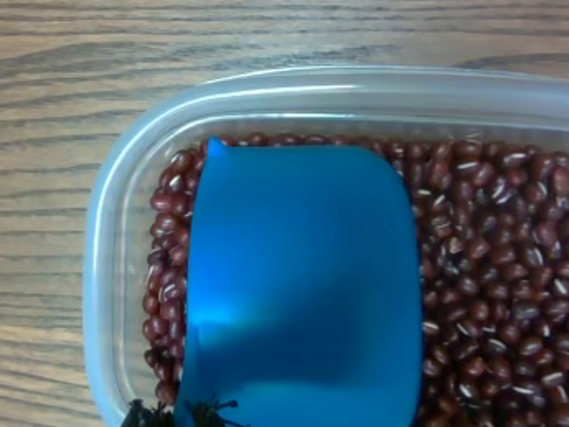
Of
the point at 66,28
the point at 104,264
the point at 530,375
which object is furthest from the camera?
the point at 66,28

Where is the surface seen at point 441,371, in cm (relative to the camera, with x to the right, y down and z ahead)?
(4.6, 4.8, 16.9)

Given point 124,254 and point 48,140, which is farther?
point 48,140

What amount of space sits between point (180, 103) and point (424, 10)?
0.113 metres

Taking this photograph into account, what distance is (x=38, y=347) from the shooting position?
212 mm

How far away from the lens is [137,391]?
0.480ft

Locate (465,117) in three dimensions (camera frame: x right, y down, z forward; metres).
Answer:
(0.046, -0.025, 0.151)

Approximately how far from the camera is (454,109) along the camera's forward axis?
14.5 centimetres

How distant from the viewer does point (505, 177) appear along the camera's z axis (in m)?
0.167

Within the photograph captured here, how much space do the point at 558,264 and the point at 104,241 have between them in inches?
5.07

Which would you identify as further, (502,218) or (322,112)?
(502,218)

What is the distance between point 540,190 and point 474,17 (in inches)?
3.02

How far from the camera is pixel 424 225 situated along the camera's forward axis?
16.9 centimetres

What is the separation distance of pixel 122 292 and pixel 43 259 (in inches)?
3.40

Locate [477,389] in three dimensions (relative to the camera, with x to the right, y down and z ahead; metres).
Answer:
(0.056, 0.052, 0.168)

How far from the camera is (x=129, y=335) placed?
0.147m

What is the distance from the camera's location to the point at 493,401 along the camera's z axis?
0.170 meters

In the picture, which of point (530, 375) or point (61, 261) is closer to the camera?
point (530, 375)

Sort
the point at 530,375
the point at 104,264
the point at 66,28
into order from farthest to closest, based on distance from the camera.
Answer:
1. the point at 66,28
2. the point at 530,375
3. the point at 104,264

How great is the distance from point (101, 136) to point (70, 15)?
1.92 inches

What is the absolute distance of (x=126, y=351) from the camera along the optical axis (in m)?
0.145

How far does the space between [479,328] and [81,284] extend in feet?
0.481

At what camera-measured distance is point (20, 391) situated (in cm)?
21.3
